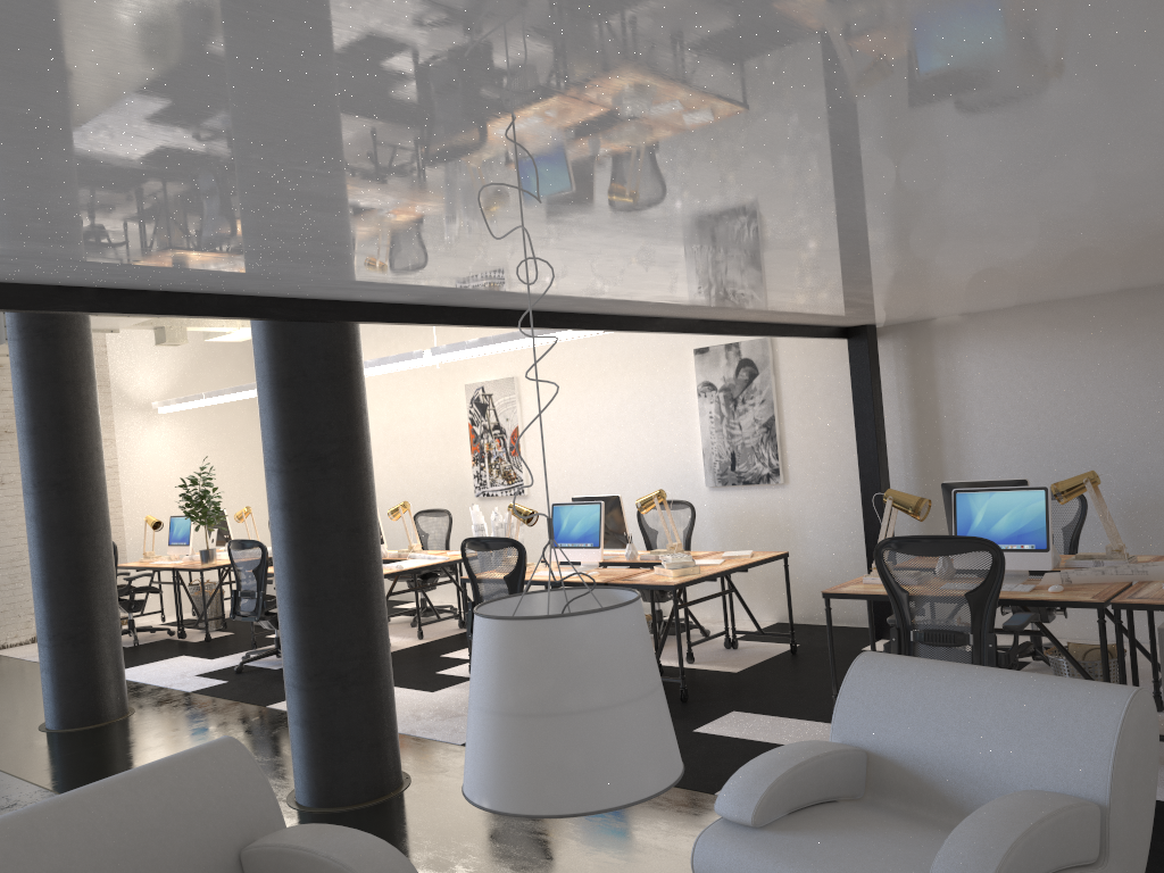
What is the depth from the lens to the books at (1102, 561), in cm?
538.0
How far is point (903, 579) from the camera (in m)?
5.43
